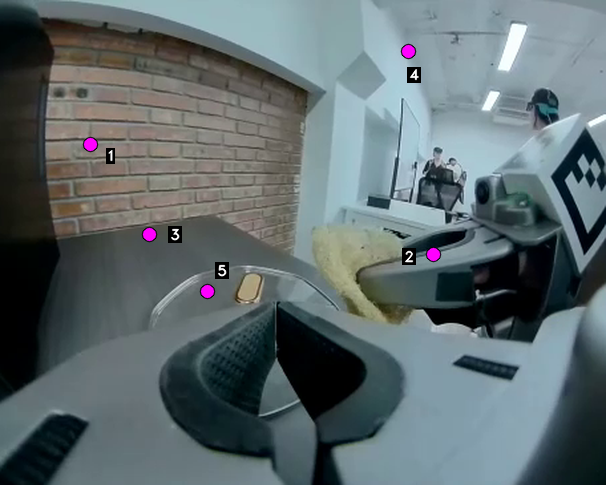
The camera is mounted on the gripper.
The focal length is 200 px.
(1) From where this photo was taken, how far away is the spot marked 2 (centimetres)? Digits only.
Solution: 12.3
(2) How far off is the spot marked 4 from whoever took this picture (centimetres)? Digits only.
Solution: 202.9
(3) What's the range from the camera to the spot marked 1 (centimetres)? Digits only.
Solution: 35.2
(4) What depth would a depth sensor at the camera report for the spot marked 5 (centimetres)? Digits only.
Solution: 36.1
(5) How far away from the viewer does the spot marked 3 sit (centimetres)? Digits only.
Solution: 53.1
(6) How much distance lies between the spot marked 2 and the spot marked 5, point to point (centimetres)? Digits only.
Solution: 36.5
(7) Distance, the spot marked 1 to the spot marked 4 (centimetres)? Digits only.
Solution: 377.8
